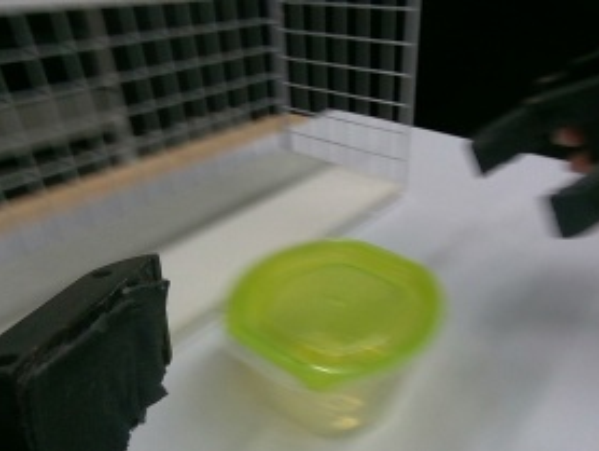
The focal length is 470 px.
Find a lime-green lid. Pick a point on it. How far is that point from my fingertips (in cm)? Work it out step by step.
Where the fingertips would meet: pixel (391, 290), depth ≈ 11.4 cm
Lime-green lid: pixel (332, 307), depth ≈ 23.4 cm
Ahead = object depth − fingertip depth = 23.4 − 11.4 = 12.0 cm
Right of the fingertips ≈ -1.9 cm
Down from the fingertips ≈ 1.7 cm
Distance = √(ahead² + right² + down²) = √(12.0² + (-1.9)² + 1.7²) = 12.3 cm
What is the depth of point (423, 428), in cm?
24.2
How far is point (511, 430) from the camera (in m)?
0.241
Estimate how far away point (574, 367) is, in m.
0.278
